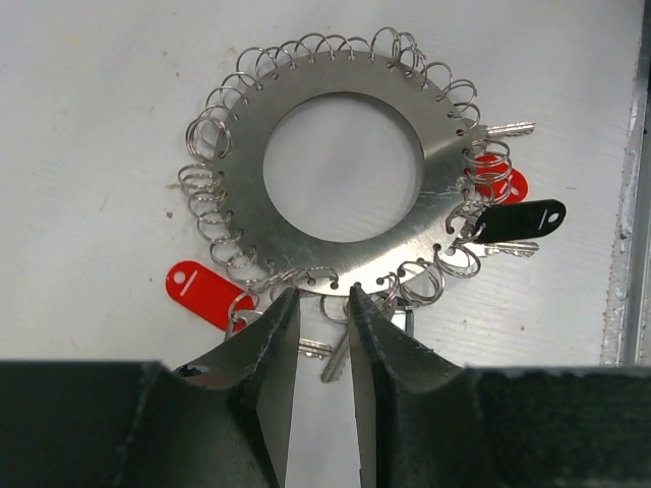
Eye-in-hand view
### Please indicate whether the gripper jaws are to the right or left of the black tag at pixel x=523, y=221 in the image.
left

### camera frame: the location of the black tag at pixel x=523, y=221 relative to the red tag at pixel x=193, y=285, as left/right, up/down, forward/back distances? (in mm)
right by 168 mm / up by 33 mm / forward by 3 mm

